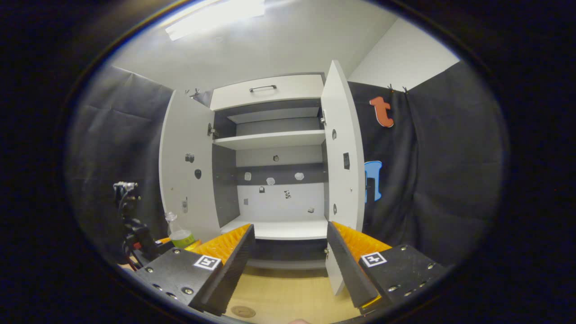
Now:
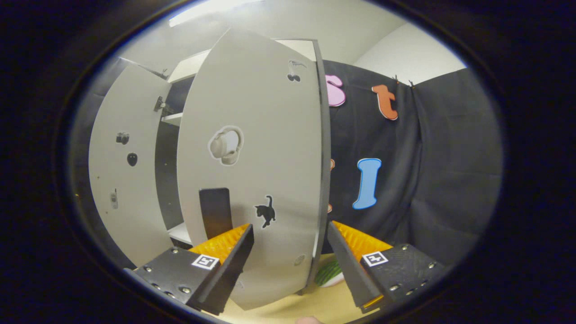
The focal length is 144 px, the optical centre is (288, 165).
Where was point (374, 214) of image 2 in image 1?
[381, 206]
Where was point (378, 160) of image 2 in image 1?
[379, 162]
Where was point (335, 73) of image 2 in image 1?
hidden
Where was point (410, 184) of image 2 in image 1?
[410, 179]
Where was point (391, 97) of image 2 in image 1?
[387, 106]
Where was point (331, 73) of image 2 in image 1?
hidden
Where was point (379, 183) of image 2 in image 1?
[381, 181]
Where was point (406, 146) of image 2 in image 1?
[402, 147]
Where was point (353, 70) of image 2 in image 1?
[353, 87]
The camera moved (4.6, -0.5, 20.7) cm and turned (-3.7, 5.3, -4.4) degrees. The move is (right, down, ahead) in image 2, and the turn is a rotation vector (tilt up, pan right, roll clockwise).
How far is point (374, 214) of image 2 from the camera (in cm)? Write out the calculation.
Match in image 1: (381, 206)
Lens distortion: too large to triangulate
Estimated depth ~ 68.4 cm
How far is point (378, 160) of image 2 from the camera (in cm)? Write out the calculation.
Match in image 1: (379, 162)
Lens distortion: too large to triangulate
Estimated depth ~ 67.0 cm
